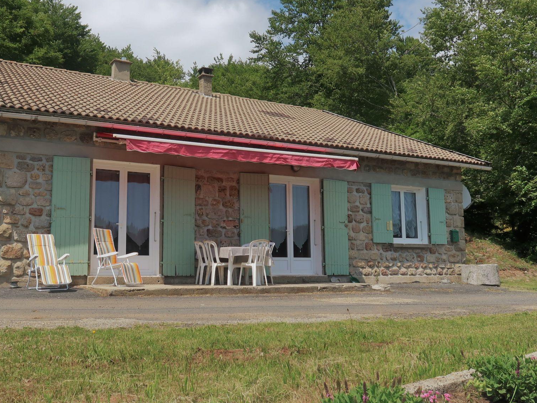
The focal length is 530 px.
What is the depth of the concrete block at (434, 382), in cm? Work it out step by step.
Endpoints: (403, 387), (474, 370)
Actual size ≈ 34.0 cm
Apparent size = √((474 − 403)² + (387 − 370)²) = 73 px
Depth = focal length × actual size / apparent size = 530 × 34.0 / 73 = 246.8 cm
